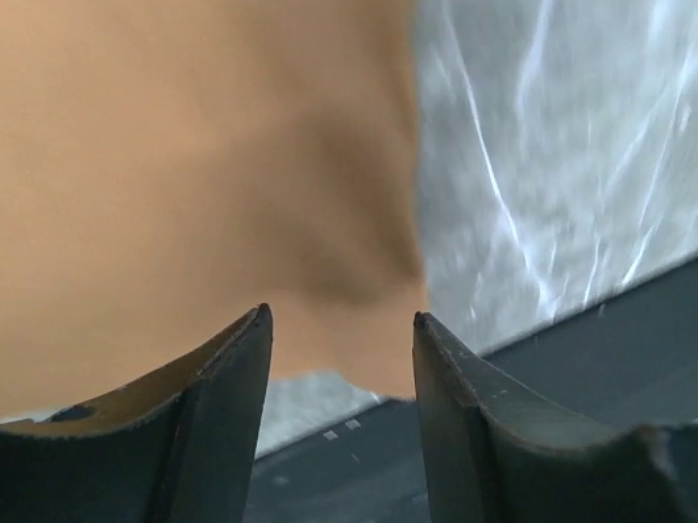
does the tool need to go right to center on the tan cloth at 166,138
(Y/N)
N
